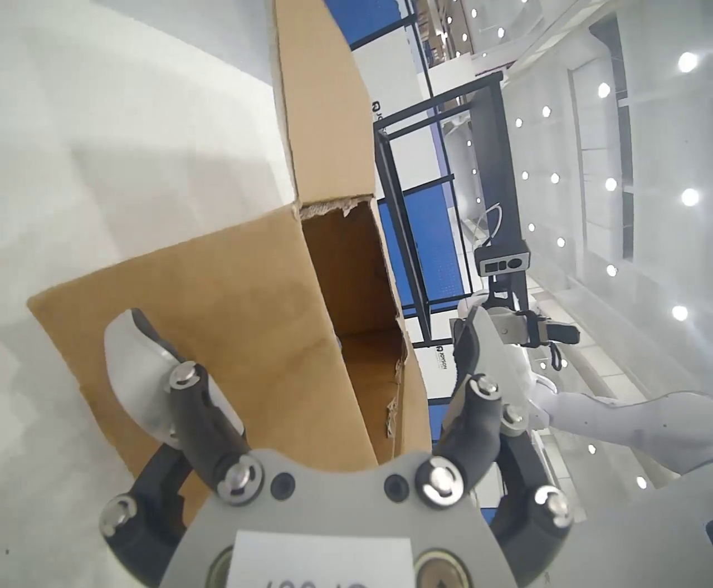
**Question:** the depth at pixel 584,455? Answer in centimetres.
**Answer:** 414.4 cm.

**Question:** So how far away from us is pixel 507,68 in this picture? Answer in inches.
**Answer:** 160.1 in.

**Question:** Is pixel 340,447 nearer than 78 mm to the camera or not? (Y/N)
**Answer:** N.

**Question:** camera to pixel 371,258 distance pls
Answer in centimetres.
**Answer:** 38.8 cm.

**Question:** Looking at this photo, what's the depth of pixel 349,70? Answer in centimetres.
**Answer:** 22.1 cm.

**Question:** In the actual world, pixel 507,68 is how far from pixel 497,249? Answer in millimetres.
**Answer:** 5810 mm.

